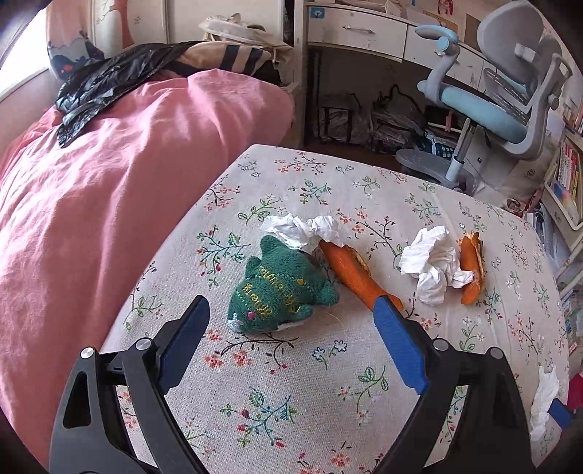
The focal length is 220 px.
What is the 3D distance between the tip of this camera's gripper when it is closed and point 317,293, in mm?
17

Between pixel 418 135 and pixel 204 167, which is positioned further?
pixel 418 135

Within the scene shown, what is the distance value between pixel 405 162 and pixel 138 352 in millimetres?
948

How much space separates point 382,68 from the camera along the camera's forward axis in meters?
1.027

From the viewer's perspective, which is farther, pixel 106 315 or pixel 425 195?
pixel 425 195

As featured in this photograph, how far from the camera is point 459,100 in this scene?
40.2 centimetres

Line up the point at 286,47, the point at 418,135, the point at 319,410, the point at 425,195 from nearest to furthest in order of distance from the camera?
the point at 319,410, the point at 425,195, the point at 286,47, the point at 418,135

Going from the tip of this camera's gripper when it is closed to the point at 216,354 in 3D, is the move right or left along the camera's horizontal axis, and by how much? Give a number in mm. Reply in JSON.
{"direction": "left", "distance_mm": 46}

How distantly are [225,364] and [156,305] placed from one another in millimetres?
66

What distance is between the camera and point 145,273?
0.503 ft

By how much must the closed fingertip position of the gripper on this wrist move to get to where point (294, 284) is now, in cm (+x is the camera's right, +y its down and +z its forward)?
(0.3, -0.7, 0.1)

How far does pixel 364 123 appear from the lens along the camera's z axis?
1.106 m

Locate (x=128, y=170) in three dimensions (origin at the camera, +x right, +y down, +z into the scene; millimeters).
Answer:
(-164, -68, 177)

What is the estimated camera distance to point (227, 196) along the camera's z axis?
21.3 centimetres

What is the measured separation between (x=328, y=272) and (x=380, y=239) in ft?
0.200

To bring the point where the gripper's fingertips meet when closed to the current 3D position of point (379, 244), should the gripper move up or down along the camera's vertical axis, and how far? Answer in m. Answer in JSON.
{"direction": "up", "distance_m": 0.028}

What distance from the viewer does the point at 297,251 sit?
5.85 inches

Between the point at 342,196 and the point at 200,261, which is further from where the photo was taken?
the point at 342,196

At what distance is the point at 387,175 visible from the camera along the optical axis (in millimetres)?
253

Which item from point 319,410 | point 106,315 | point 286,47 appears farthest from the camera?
point 286,47

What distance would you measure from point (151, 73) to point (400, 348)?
60.2cm

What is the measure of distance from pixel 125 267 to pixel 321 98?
141.4cm

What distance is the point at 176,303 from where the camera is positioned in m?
0.140

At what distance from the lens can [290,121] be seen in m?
0.445

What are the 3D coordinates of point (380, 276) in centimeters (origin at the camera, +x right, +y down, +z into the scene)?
(7.2, 3.1, 16.5)

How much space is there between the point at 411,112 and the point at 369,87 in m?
0.314

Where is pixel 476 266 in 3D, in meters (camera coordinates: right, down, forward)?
(0.158, 0.025, 0.140)
